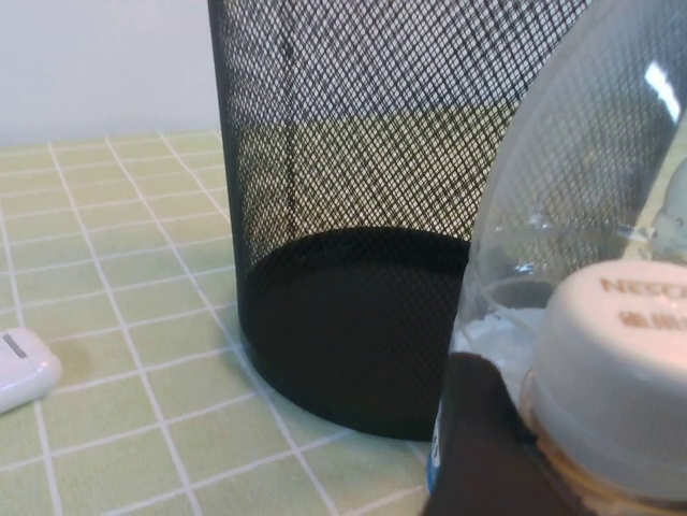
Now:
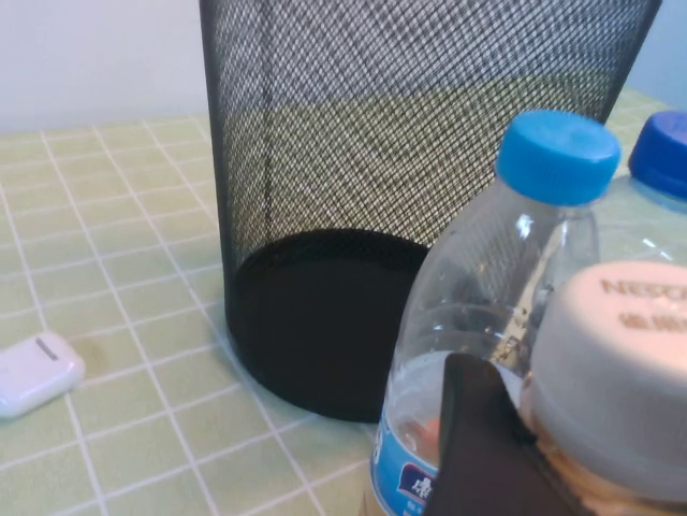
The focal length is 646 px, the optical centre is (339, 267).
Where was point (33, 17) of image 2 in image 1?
[43, 17]
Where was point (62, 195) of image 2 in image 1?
[63, 199]
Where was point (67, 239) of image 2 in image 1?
[62, 240]
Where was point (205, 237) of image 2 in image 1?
[221, 239]
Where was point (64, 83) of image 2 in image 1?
[76, 91]
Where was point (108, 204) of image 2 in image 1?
[114, 208]
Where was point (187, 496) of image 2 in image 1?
out of view
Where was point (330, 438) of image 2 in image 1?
[367, 458]
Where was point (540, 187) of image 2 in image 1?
out of view
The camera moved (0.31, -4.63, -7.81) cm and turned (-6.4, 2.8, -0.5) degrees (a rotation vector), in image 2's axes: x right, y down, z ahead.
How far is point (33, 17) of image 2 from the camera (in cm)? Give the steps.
Same point in image 1: (43, 17)
Lens distortion: small
Corrected for the turn = (43, 17) rotated by (6.4, -2.8, 0.5) degrees = (-10, -81)
Disparity in y = -81 - 17 = -98 px
Pixels from centre = -81 - 267 = -348 px
Depth = (focal length · move down - pixels from centre · move ahead) / disparity = (646 · (-4.63) - (-348) · (-7.81)) / (-98) = (-2990.98 - 2717.88) / (-98) = -5708.86 / (-98) = 58.3 cm
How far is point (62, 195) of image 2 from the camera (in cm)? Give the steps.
Same point in image 1: (63, 199)
Lens distortion: small
Corrected for the turn = (63, 199) rotated by (6.4, -2.8, 0.5) degrees = (20, 120)
Disparity in y = 120 - 195 = -75 px
Pixels from centre = 120 - 267 = -147 px
Depth = (focal length · move down - pixels from centre · move ahead) / disparity = (646 · (-4.63) - (-147) · (-7.81)) / (-75) = (-2990.98 - 1148.07) / (-75) = -4139.05 / (-75) = 55.2 cm
